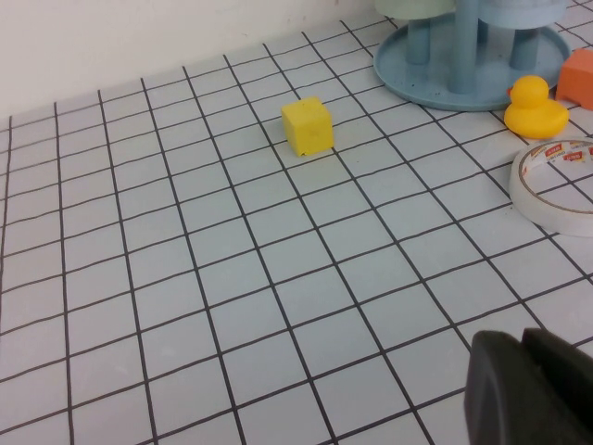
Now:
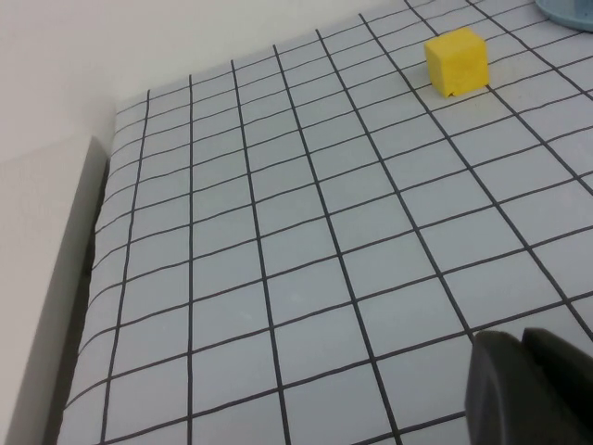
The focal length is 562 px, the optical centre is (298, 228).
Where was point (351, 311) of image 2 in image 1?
[217, 364]
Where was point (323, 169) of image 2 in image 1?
[192, 220]
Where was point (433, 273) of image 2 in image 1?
[284, 327]
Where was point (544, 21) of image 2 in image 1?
[380, 87]
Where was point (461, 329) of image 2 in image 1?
[305, 378]
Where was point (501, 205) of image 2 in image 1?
[339, 265]
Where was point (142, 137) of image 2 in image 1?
[6, 172]
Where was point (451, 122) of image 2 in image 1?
[303, 182]
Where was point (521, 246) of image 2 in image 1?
[352, 302]
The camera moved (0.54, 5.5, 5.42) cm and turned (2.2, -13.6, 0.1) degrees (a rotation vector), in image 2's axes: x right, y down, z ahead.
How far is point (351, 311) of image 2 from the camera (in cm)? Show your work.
Match in image 1: (217, 364)
Lens distortion: small
With the camera's turn undone = (217, 364) rotated by (-2.2, 13.6, -0.1) degrees = (351, 386)
Parallax in y = 386 - 311 = 75 px
Pixels from centre = 386 - 228 = 158 px
Depth = (focal length * move down - pixels from centre * move ahead) / parallax = (562 * 5.5 - 158 * 5.42) / 75 = (3091 - 856.36) / 75 = 2234.64 / 75 = 29.8 cm
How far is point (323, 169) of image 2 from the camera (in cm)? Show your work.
Match in image 1: (192, 220)
Lens distortion: small
With the camera's turn undone = (192, 220) rotated by (-2.2, 13.6, -0.1) degrees = (327, 242)
Parallax in y = 242 - 169 = 73 px
Pixels from centre = 242 - 228 = 14 px
Depth = (focal length * move down - pixels from centre * move ahead) / parallax = (562 * 5.5 - 14 * 5.42) / 73 = (3091 - 75.88) / 73 = 3015.12 / 73 = 41.3 cm
